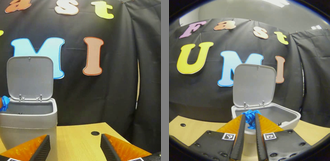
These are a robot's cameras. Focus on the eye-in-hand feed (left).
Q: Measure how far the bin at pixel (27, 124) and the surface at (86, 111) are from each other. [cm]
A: Around 56.7 centimeters
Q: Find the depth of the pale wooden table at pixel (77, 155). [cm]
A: Around 36.6 centimeters
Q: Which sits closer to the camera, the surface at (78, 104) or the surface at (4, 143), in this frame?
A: The surface at (4, 143)
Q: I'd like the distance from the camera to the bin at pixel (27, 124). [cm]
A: Around 23.1 centimeters
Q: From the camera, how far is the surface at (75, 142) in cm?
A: Around 47.5 centimeters
